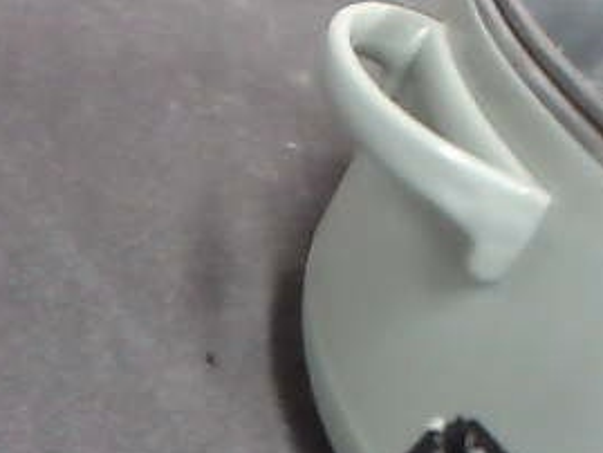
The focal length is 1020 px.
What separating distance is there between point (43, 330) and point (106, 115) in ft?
0.388

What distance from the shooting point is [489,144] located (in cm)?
21.4

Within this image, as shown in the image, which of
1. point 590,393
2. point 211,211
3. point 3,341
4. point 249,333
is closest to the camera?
point 590,393

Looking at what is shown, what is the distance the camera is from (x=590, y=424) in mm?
204

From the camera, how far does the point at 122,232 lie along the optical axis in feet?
1.133

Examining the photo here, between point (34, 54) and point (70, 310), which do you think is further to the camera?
point (34, 54)

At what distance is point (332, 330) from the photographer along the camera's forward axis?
0.889 feet

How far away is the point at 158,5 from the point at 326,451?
255 millimetres

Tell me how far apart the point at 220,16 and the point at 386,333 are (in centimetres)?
28.2

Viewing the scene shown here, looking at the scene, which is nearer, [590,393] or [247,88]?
[590,393]

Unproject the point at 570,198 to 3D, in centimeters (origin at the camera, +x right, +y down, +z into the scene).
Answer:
(5.4, -0.6, 20.0)

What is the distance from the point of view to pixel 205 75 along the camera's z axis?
44.5 cm

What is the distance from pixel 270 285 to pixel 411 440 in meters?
0.119

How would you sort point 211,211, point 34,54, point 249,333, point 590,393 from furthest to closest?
point 34,54, point 211,211, point 249,333, point 590,393

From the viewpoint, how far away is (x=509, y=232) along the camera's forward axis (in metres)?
0.205

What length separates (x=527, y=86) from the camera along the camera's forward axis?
21.1 centimetres

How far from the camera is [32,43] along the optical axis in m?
0.415

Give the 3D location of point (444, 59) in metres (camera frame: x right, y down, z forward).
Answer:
(0.034, -0.040, 0.239)

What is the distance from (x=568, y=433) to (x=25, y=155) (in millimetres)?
221

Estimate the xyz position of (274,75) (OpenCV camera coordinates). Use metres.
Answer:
(-0.012, -0.068, 0.468)

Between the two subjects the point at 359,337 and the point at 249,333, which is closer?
the point at 359,337

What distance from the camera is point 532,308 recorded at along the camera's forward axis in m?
0.210

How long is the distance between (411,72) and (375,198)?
0.034 meters
